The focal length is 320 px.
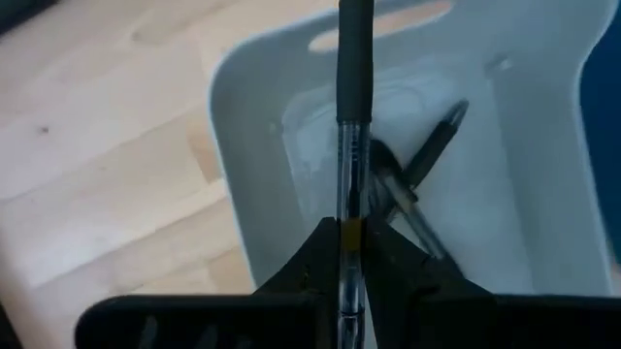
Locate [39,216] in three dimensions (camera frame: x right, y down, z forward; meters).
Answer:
(-0.196, 0.028, 0.222)

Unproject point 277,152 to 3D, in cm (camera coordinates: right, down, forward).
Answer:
(-2.2, -1.5, 19.1)

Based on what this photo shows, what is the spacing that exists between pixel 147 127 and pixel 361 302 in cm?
17.8

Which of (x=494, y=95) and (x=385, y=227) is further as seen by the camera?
(x=494, y=95)

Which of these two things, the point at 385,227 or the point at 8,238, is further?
the point at 8,238

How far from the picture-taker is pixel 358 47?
0.10 m

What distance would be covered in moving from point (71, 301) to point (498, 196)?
29.7 cm

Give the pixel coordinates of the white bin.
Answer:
(242, 194)

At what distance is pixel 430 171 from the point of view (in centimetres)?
18.3

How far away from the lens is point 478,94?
0.17 m

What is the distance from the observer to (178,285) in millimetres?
215

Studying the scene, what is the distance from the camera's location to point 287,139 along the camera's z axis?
0.622 ft

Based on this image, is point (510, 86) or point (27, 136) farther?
point (27, 136)

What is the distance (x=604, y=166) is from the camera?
17.1 cm

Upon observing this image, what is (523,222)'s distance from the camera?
17.5 centimetres

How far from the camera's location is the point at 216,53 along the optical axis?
193 mm

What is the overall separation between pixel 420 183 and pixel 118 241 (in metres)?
0.20

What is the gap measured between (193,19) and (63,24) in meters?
0.09
